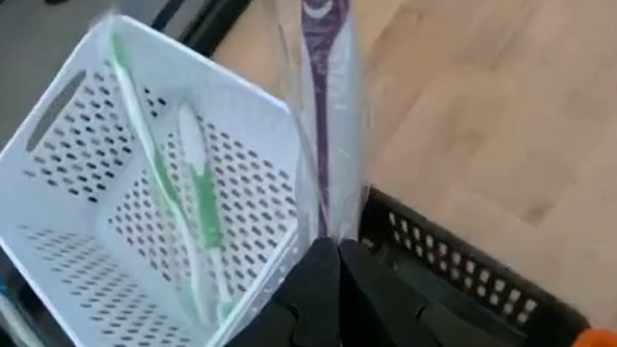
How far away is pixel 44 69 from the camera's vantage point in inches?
72.69

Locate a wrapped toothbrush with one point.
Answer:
(315,79)

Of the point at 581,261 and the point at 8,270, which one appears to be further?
the point at 8,270

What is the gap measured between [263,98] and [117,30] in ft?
0.40

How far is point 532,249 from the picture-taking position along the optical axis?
240 millimetres

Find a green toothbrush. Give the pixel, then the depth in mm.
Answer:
(207,210), 302 mm

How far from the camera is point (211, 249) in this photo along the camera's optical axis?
11.74 inches

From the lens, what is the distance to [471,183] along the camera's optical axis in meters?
0.26

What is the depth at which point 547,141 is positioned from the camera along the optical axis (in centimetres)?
25.4

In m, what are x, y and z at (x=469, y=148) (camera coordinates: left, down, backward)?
(-0.089, -0.014, -0.268)

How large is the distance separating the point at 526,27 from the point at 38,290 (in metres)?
0.30

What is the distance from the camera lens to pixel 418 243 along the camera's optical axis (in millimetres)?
233

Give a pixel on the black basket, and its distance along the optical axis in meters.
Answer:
(460, 277), 0.229 meters

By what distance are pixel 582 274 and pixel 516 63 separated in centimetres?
12.0

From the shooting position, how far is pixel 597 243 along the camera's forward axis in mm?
230

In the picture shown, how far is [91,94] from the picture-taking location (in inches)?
11.89

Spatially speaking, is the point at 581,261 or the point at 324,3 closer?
the point at 324,3

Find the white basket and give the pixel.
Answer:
(147,183)

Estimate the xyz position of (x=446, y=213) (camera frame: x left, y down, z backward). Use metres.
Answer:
(-0.074, 0.021, -0.260)

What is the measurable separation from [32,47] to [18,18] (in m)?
0.24

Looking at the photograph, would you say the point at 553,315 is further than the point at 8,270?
No
